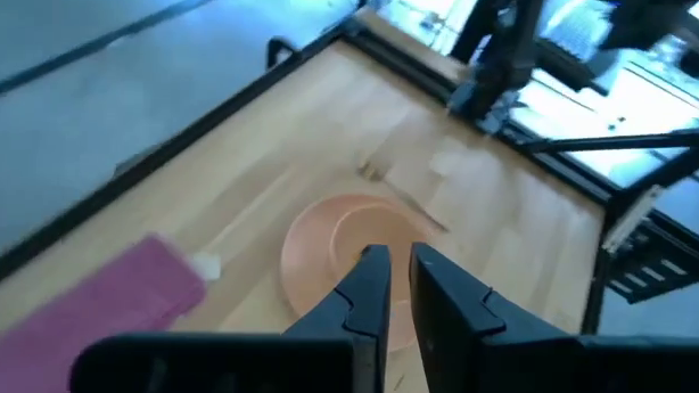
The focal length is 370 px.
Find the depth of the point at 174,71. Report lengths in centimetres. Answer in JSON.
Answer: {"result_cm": 176.0}
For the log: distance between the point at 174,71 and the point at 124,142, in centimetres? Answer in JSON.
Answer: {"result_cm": 47.3}
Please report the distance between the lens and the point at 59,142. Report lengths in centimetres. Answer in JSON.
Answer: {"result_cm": 141.8}
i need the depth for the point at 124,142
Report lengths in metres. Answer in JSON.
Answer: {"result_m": 1.489}
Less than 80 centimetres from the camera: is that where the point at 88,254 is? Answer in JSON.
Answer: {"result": true}
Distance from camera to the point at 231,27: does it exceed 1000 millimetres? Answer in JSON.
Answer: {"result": true}
